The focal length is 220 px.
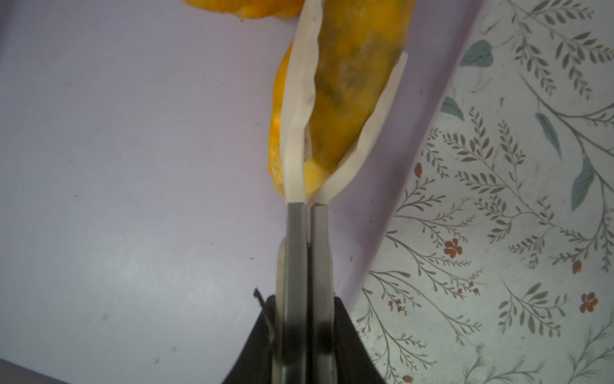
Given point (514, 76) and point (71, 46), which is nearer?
point (71, 46)

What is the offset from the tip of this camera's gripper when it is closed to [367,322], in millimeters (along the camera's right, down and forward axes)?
(49, 46, 70)

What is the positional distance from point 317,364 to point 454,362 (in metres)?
0.18

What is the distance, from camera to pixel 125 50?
5.36 inches

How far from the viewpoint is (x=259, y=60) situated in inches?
5.61

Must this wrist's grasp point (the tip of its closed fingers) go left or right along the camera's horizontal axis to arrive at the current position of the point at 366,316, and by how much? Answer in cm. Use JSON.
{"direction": "right", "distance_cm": 4.8}

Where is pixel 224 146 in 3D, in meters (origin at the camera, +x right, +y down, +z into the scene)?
(-0.054, -0.026, 0.144)

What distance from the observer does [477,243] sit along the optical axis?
0.547ft

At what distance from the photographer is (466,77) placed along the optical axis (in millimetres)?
158

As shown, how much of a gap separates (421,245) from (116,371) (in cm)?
23.4

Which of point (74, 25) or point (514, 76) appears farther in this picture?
point (514, 76)

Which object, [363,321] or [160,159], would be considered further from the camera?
[363,321]

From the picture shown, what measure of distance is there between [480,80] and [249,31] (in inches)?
6.66

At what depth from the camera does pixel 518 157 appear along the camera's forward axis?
0.17 m

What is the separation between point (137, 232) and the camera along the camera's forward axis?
0.14m

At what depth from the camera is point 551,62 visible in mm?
162

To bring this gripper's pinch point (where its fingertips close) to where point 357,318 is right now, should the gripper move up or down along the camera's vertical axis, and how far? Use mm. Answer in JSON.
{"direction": "down", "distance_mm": 43}

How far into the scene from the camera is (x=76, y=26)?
0.437 feet

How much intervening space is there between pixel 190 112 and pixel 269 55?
2.48 inches

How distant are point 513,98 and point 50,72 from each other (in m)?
0.32

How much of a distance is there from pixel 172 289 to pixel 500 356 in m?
0.26

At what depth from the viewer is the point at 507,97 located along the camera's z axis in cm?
16.1

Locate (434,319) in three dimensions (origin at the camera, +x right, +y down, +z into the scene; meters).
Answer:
(0.101, 0.097, 0.168)

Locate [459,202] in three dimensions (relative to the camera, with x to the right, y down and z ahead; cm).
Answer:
(11.8, 1.1, 16.3)

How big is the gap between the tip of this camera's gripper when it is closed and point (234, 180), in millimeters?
89
